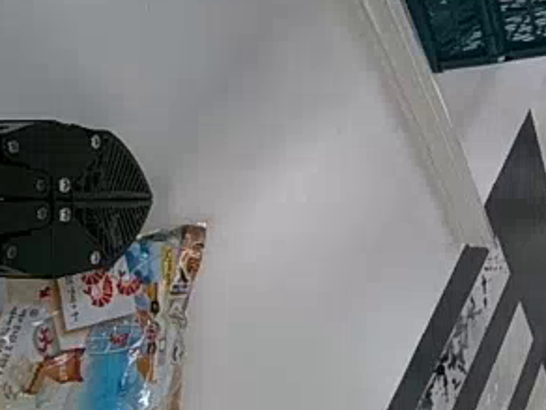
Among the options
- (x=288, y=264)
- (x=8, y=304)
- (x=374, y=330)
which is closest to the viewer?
(x=8, y=304)

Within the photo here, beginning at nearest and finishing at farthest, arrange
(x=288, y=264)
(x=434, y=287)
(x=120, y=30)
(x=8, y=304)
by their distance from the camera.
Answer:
1. (x=8, y=304)
2. (x=120, y=30)
3. (x=288, y=264)
4. (x=434, y=287)

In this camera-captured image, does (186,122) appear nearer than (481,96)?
Yes

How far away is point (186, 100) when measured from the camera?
10.02 inches

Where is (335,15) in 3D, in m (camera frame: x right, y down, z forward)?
(0.051, -0.155, 0.329)

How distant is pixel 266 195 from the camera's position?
0.995 ft

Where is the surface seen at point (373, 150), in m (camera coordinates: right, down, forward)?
(0.093, -0.051, 0.378)

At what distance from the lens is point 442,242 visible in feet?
1.579

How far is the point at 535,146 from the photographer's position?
2.770m

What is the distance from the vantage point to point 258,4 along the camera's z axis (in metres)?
0.281

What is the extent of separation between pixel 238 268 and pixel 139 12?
17.7 cm

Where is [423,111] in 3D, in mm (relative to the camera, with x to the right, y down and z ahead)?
(144, -90, 386)

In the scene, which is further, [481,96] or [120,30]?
[481,96]

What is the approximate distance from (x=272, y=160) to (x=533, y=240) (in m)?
3.244

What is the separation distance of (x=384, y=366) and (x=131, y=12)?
0.397 metres

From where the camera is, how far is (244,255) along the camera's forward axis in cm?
29.5

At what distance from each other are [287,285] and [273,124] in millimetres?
127

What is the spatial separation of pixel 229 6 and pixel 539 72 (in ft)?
1.924

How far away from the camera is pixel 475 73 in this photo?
0.495 meters

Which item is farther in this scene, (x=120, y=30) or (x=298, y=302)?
(x=298, y=302)

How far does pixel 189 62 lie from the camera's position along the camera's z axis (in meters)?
0.254

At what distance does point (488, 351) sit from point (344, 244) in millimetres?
2741

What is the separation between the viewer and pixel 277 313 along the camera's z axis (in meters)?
0.322
